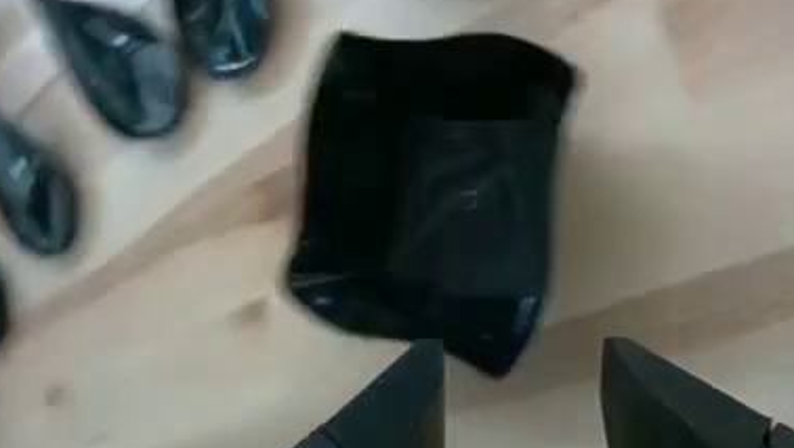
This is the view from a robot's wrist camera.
The axial distance from the jaws to the glossy black square plate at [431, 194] is 0.125 m.
